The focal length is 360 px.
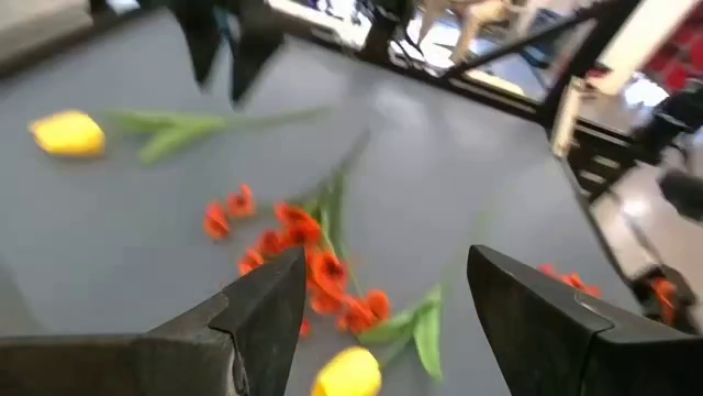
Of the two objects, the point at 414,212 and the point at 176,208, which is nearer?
the point at 176,208

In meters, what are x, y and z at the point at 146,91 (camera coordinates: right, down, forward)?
(-0.251, -0.132, 0.425)

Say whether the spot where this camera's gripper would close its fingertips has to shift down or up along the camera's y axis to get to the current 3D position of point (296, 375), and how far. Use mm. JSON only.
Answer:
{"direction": "down", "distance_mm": 103}

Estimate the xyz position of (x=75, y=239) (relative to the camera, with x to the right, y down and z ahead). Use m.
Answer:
(-0.216, 0.029, 0.272)

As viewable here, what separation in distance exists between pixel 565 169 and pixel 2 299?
706mm

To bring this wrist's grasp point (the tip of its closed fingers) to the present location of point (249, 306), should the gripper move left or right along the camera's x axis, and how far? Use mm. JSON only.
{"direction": "left", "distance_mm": 30}

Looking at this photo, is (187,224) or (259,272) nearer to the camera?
(259,272)

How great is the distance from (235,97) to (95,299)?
0.207 metres

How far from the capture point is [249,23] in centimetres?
29.0

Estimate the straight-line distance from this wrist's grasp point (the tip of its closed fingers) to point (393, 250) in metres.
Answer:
0.255

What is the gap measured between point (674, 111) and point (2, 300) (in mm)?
981

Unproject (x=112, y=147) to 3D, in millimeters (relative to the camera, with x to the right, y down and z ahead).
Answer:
(-240, -53, 348)

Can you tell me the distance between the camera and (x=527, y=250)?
1.380 ft

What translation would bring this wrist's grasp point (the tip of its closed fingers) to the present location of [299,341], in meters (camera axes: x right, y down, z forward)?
(-0.052, 0.086, 0.158)

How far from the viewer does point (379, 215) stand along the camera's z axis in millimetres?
392

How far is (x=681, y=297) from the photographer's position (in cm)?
36.0

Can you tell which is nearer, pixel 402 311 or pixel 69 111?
pixel 402 311

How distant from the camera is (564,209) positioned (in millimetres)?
509

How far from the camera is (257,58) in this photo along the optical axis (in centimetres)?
32.9

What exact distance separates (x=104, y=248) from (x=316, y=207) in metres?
0.182

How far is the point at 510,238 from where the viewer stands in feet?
1.405

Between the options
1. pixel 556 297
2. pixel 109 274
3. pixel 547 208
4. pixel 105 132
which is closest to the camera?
pixel 556 297

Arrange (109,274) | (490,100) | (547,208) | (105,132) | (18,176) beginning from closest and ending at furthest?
(109,274) → (18,176) → (105,132) → (547,208) → (490,100)

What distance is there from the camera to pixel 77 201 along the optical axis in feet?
0.966

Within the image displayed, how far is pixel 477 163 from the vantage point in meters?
0.534

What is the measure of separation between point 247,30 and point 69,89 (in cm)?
24.5

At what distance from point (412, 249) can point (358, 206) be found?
7.5 cm
